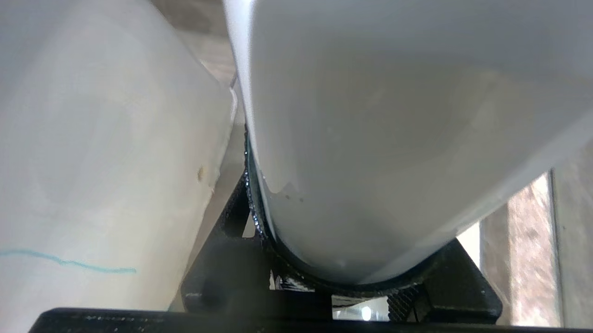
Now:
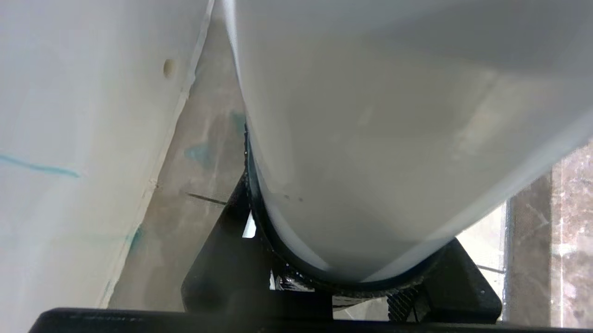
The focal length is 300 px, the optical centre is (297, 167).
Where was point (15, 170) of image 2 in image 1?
[101, 275]
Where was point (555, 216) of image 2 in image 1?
[514, 299]
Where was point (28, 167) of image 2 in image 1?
[108, 271]
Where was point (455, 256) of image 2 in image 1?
on the gripper
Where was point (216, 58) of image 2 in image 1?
[236, 157]
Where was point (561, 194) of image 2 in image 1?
[517, 280]
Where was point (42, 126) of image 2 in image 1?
[119, 240]
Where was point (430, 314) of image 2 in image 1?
on the gripper
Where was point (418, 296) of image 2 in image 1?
on the gripper
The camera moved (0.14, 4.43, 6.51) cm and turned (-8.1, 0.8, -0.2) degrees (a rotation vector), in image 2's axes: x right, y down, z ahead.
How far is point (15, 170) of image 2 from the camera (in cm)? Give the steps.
In image 1: (101, 275)
Lens distortion: small
With the camera's turn undone = (101, 275) rotated by (8.1, -0.8, 0.2) degrees = (103, 229)
Parallax in x = 103 − 15 = 88 px
Pixels from centre = 103 − 297 = -194 px
Depth = (focal length × move right − pixels from centre × move ahead) / parallax = (300 × 0.14 − (-194) × 6.51) / 88 = (42 − (-1262.94)) / 88 = 1304.94 / 88 = 14.8 cm
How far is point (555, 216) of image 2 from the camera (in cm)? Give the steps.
In image 1: (514, 299)
Lens distortion: small
With the camera's turn undone = (514, 299) rotated by (8.1, -0.8, 0.2) degrees = (497, 251)
Parallax in x = 497 − 555 = -58 px
Pixels from centre = 497 − 297 = 200 px
Depth = (focal length × move right − pixels from centre × move ahead) / parallax = (300 × 0.14 − 200 × 6.51) / (-58) = (42 − 1302) / (-58) = -1260 / (-58) = 21.7 cm
